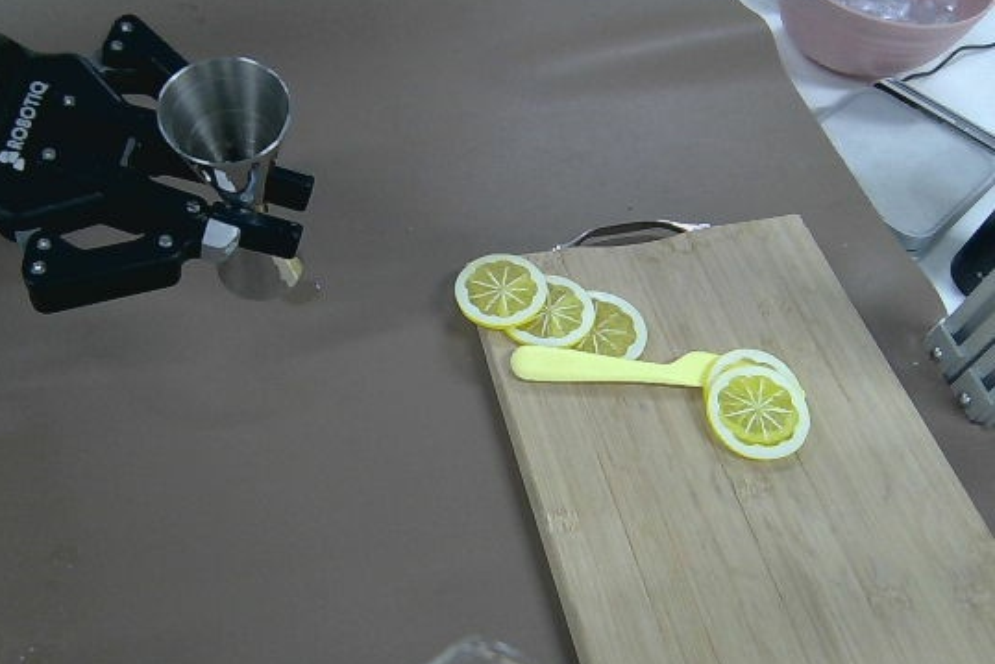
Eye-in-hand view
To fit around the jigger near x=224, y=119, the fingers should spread 4.7 cm.
